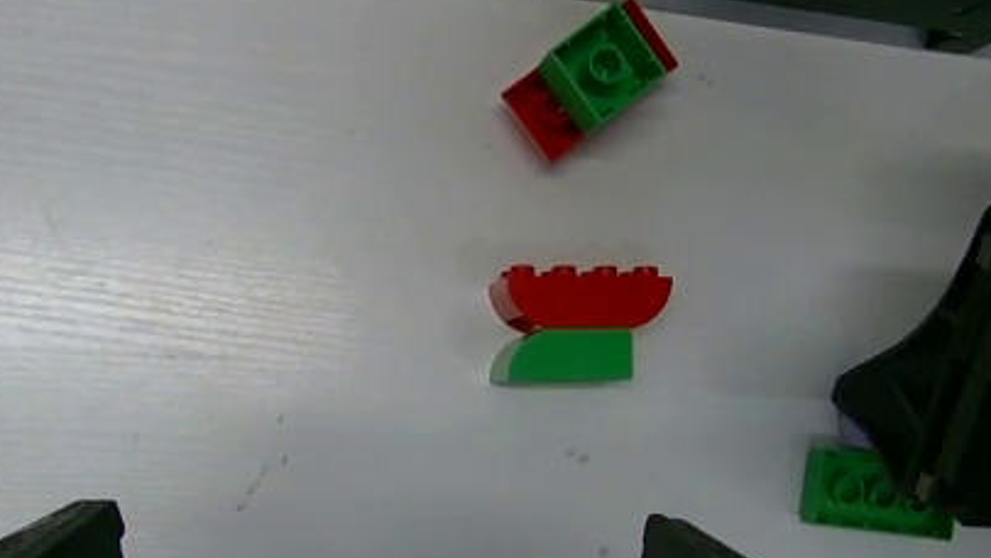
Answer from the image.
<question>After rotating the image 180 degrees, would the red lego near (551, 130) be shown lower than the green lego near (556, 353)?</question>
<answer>Yes</answer>
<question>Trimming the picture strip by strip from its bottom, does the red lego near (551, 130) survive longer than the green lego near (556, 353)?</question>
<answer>Yes</answer>
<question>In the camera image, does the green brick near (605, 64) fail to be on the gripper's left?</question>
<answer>Yes</answer>
